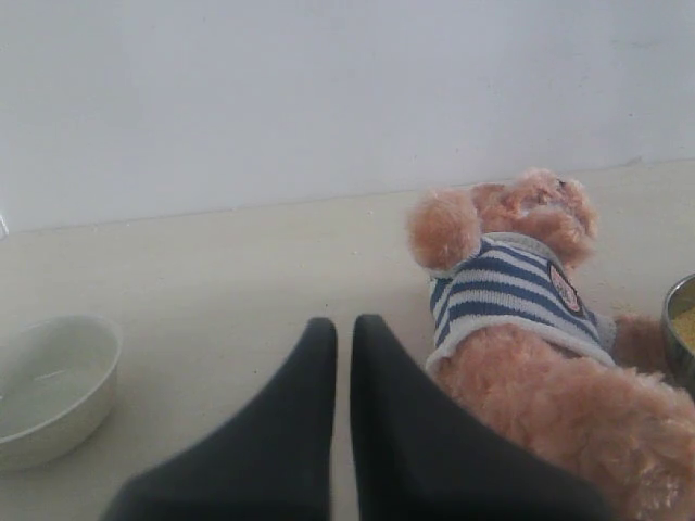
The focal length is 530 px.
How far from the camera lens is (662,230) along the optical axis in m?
0.573

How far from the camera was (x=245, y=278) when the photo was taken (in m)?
0.577

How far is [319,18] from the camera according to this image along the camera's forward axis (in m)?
0.641

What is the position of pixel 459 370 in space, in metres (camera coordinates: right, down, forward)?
(0.066, 0.077, 0.308)

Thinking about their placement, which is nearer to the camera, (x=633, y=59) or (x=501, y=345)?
(x=501, y=345)

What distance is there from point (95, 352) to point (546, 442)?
35.3 cm

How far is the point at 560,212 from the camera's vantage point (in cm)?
39.8

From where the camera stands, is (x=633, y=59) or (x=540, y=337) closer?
(x=540, y=337)

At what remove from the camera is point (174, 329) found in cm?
50.4

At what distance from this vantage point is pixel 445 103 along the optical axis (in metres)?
0.698

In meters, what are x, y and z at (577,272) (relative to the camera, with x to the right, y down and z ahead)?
(0.221, 0.035, 0.514)

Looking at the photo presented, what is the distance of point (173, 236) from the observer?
700mm

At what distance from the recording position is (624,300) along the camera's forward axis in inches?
18.49

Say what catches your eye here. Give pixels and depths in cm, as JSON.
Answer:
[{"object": "teddy bear", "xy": [521, 315], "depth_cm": 30.9}, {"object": "small white bowl", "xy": [49, 384], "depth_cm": 42.8}]

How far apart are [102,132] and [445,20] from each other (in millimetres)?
458

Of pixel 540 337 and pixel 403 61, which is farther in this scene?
pixel 403 61

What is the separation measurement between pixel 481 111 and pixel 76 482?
23.45 inches

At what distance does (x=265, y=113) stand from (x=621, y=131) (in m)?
0.476
